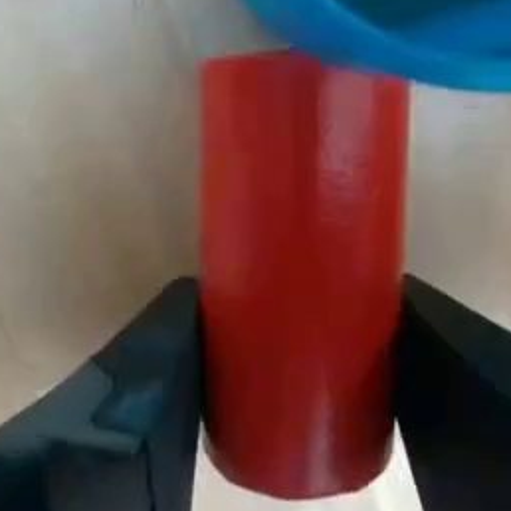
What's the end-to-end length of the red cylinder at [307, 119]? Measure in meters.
0.058

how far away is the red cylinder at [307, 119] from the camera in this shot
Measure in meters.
0.080

